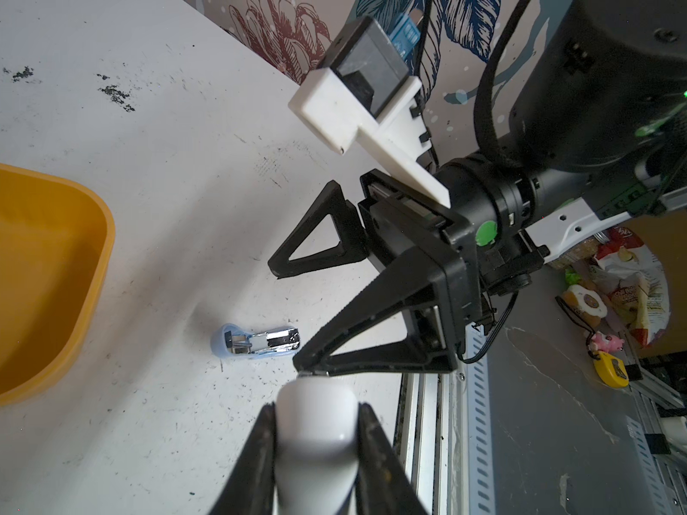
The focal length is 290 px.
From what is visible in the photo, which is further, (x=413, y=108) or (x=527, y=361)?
(x=527, y=361)

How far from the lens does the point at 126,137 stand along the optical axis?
0.33 meters

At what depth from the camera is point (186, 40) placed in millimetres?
459

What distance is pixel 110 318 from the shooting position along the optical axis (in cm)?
24.5

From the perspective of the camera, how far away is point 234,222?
354mm

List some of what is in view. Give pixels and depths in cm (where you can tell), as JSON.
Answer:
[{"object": "tray", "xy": [92, 276]}, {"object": "white stapler", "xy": [314, 446], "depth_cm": 7.4}]

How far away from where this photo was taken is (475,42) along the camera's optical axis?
50.4 centimetres

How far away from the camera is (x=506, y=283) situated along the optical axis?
1.265 feet

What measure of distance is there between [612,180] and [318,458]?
0.23 meters

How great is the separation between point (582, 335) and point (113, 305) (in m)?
0.80

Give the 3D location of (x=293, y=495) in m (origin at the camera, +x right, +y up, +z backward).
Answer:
(-0.011, -0.046, -0.061)

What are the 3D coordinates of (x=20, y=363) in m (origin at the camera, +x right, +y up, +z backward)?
(-0.249, -0.076, -0.201)

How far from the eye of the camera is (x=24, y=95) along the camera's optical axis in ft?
0.95

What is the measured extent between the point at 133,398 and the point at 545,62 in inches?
13.57

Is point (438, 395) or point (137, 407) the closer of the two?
point (137, 407)

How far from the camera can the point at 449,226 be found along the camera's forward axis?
5.49 inches

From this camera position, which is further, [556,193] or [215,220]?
[215,220]

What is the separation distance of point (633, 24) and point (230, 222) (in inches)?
13.59
